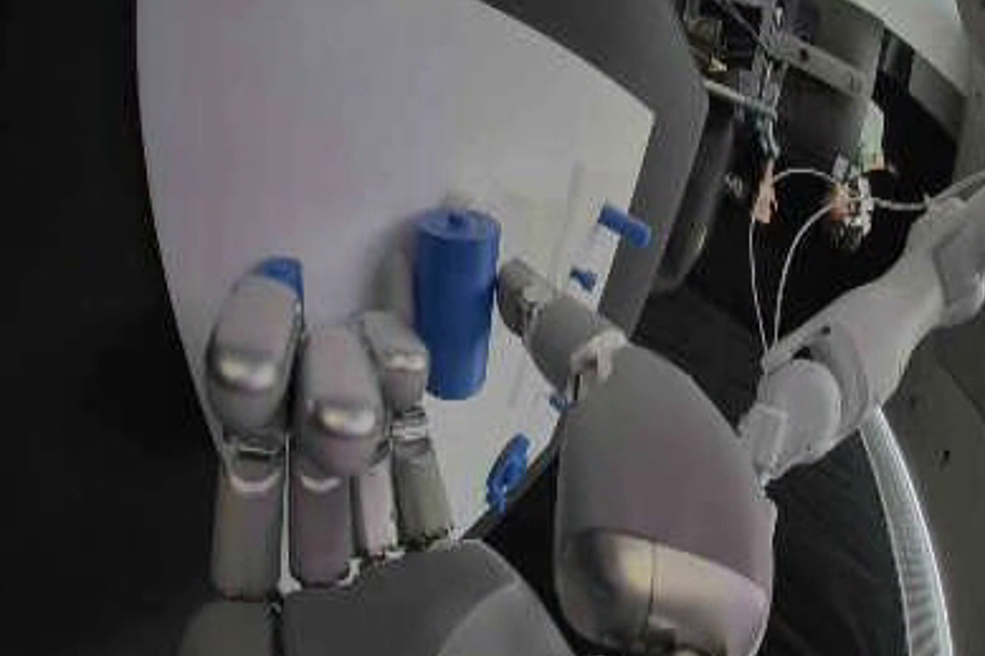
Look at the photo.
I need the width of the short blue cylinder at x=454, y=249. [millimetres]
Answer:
31 millimeters
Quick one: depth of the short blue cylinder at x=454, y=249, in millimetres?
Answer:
121 millimeters
